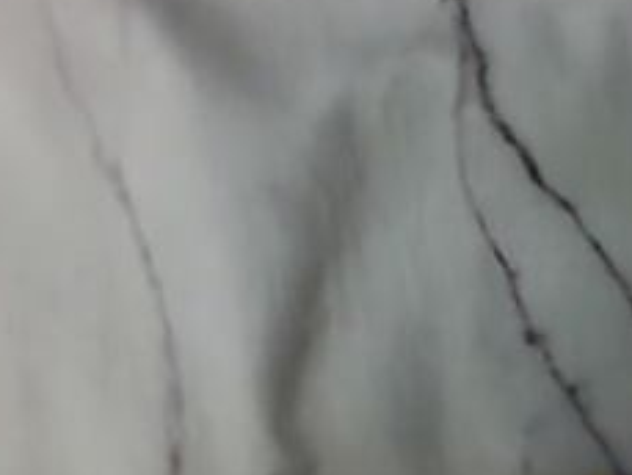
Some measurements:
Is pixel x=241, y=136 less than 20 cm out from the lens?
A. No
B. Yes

A

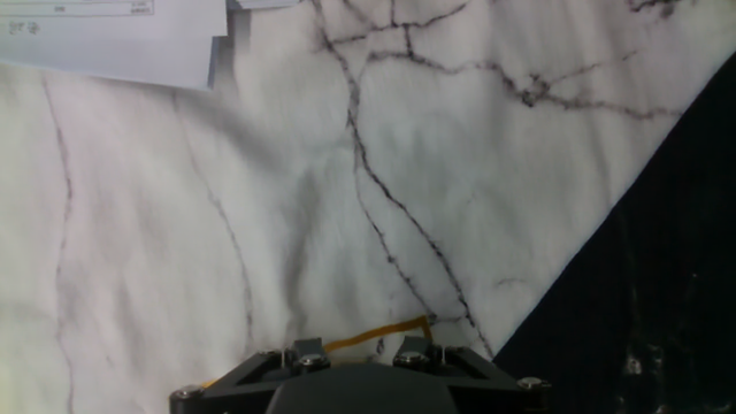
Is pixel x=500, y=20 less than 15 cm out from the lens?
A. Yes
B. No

B

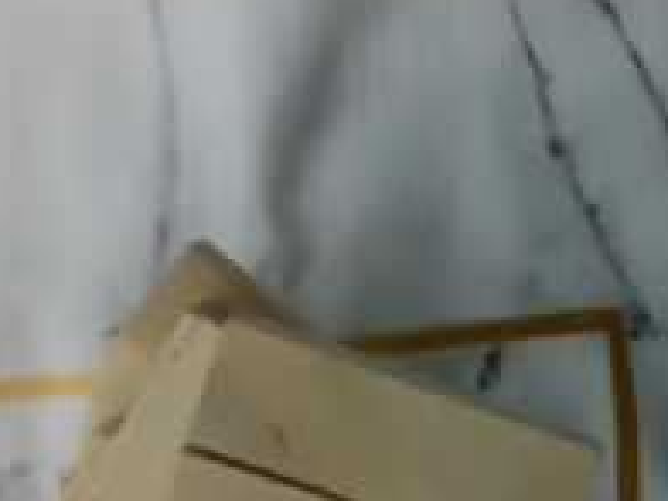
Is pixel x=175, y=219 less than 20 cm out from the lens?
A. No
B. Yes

A

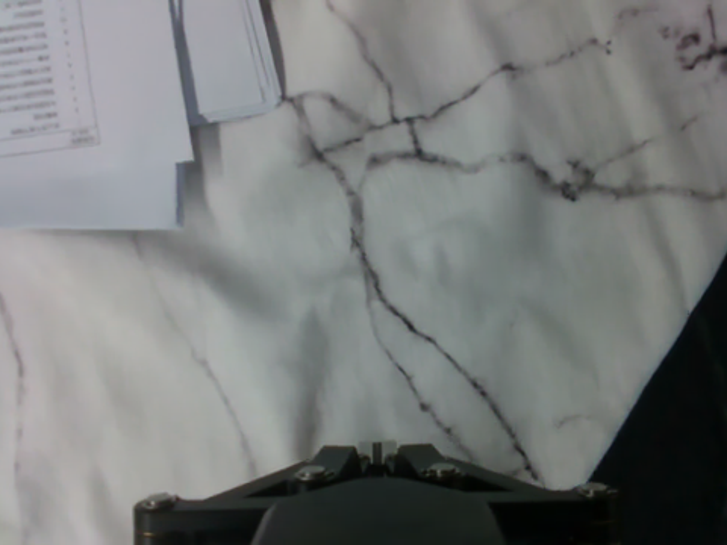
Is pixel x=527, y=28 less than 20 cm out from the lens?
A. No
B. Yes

A

